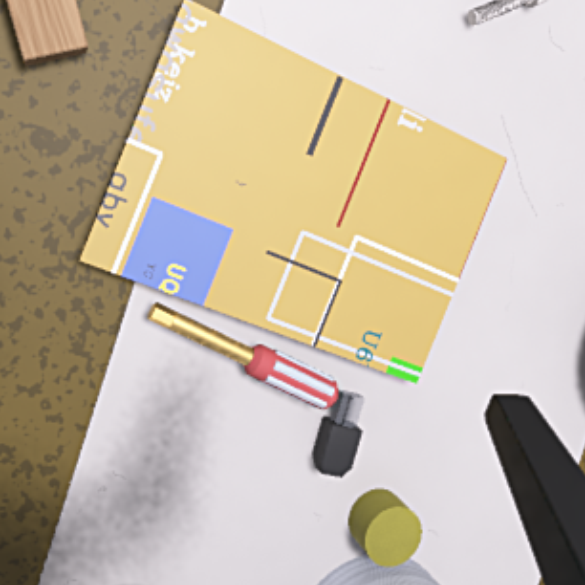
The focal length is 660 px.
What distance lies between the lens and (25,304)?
0.277 metres

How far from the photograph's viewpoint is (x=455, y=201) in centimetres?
32.9

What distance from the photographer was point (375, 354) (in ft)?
1.078

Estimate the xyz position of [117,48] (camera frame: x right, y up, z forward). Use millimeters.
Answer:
(-75, 105, 270)

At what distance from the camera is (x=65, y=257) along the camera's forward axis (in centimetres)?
27.9

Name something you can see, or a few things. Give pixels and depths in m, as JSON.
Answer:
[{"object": "plug", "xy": [339, 436], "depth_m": 0.327}, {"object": "cap", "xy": [385, 528], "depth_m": 0.338}, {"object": "screwdriver", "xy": [257, 360], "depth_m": 0.302}, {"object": "book", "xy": [291, 197], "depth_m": 0.298}]

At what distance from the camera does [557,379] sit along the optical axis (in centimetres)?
38.3

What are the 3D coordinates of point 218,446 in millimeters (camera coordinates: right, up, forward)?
(-36, -72, 320)

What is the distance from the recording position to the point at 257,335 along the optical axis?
1.037 ft

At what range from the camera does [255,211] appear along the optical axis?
29.4cm

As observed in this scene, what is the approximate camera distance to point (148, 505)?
1.026ft
